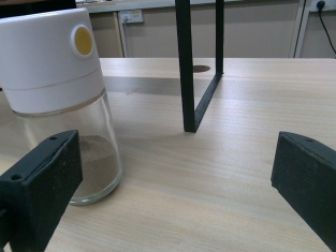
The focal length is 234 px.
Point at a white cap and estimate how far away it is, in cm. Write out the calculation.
Pixel: (60, 99)
Opposite edges: (31, 14), (49, 110)
Size in pixels = √((49 − 31)² + (110 − 14)²) = 98 px
Physical size ≈ 6.4 cm
Distance = focal length × physical size / size in pixels = 234 × 6.4 / 98 = 15.3 cm
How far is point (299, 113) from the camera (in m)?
0.34
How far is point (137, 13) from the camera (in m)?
1.49
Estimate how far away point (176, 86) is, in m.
0.49
